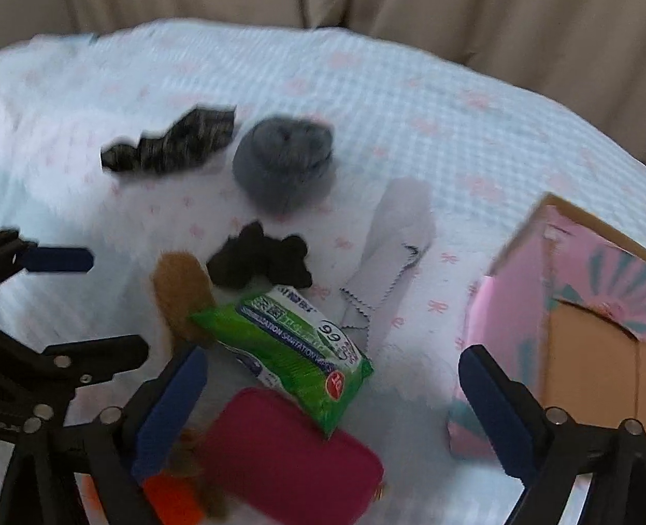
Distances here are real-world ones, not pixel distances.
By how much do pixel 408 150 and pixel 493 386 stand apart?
0.916ft

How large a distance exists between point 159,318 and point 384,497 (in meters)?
0.194

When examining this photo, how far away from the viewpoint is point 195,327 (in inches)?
7.11

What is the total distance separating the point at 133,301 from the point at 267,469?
15.4 centimetres

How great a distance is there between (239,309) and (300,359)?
0.044 m

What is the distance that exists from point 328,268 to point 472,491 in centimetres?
19.6

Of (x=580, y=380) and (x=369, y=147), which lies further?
(x=369, y=147)

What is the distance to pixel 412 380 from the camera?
198 mm

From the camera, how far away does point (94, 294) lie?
0.204 meters

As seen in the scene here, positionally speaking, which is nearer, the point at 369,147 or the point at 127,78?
the point at 369,147

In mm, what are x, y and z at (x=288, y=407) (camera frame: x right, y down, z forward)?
(-18, 76, 154)

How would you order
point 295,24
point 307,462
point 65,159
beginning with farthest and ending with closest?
point 295,24 > point 65,159 > point 307,462

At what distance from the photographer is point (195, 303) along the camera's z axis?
184 mm

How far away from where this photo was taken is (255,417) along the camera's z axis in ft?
0.488

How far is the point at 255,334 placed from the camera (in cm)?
16.4

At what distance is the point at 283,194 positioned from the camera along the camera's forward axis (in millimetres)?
246

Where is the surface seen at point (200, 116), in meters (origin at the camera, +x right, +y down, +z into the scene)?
(-0.121, -0.142, 0.272)

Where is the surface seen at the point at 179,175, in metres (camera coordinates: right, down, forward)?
(-0.134, -0.080, 0.267)

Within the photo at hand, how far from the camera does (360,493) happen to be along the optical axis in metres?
0.129

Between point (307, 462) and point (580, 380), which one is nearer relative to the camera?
point (307, 462)

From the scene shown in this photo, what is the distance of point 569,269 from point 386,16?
1.768 feet

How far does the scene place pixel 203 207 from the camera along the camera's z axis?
253 millimetres

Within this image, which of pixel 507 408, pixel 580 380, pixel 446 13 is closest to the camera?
pixel 507 408
